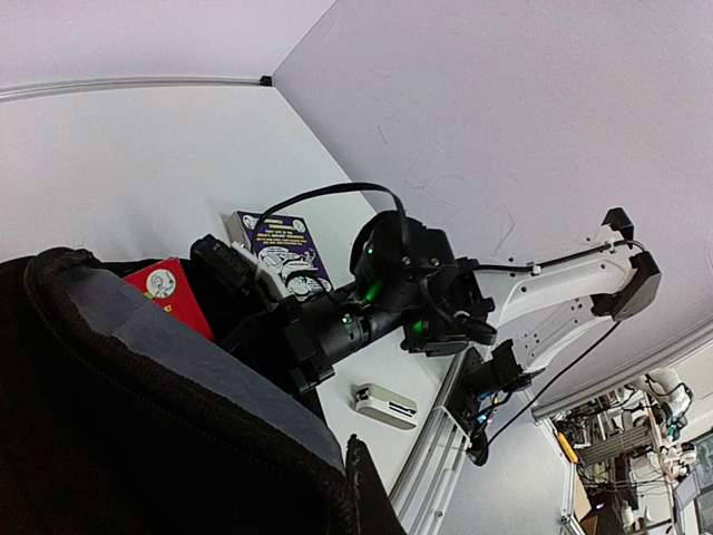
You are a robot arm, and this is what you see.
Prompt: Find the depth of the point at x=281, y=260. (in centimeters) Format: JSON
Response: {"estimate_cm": 50}

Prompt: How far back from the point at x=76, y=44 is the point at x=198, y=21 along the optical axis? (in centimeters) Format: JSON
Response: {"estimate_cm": 14}

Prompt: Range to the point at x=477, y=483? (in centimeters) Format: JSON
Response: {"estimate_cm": 54}

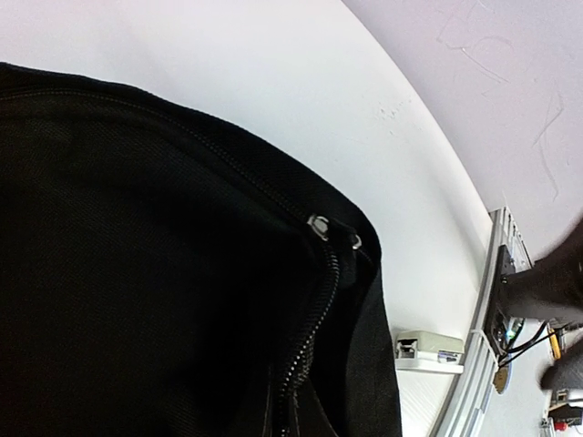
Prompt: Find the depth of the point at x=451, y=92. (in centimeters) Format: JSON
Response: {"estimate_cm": 46}

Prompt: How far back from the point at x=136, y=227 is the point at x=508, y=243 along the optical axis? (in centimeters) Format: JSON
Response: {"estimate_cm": 36}

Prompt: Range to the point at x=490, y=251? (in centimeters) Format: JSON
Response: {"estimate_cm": 45}

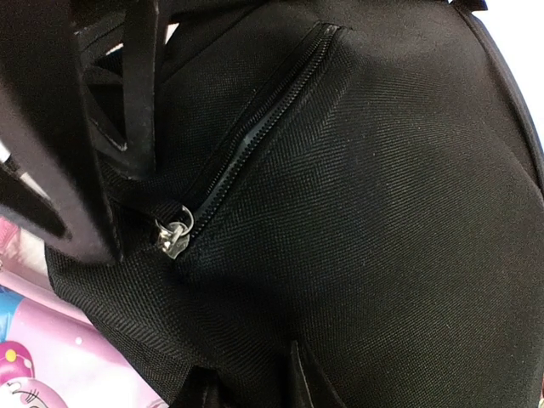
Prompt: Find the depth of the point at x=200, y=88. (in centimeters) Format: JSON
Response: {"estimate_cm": 12}

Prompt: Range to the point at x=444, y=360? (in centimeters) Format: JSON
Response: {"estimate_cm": 10}

